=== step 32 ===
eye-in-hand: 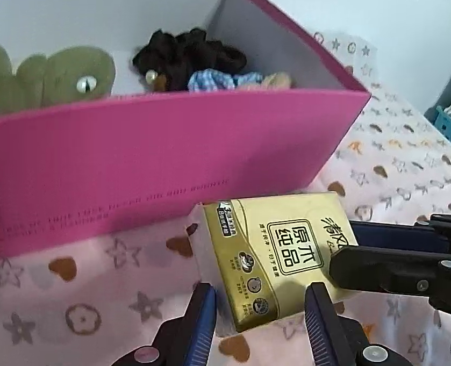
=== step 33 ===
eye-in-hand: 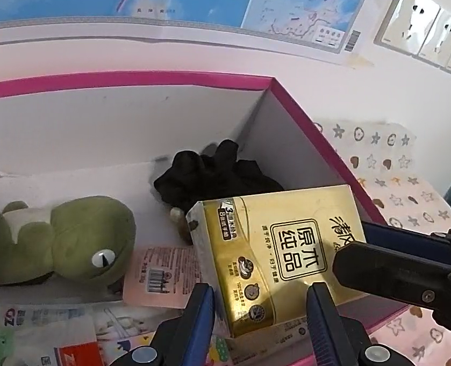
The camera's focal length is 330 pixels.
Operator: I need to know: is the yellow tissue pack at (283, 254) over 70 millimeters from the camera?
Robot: Yes
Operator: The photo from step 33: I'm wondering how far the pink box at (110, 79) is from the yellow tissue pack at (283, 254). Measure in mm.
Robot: Roughly 208 millimeters in a straight line.
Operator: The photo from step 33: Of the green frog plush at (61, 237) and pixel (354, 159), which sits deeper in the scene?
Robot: Pixel (354, 159) is more distant.
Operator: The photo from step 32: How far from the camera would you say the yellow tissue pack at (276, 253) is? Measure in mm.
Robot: It's 126 millimeters away.
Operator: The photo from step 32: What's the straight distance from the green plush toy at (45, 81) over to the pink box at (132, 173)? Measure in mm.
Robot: About 126 millimeters apart.
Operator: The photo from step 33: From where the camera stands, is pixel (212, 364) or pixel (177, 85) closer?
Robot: It looks like pixel (212, 364) is nearer.
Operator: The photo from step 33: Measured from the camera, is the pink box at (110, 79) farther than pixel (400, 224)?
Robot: No
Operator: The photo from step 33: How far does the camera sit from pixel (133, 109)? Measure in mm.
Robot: It's roughly 282 millimeters from the lens.
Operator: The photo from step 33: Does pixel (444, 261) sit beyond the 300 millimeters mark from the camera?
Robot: No
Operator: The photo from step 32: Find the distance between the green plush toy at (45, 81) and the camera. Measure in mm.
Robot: Somewhere near 222 millimeters.
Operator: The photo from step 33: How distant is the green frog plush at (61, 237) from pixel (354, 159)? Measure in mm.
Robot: Around 384 millimeters, point to point.
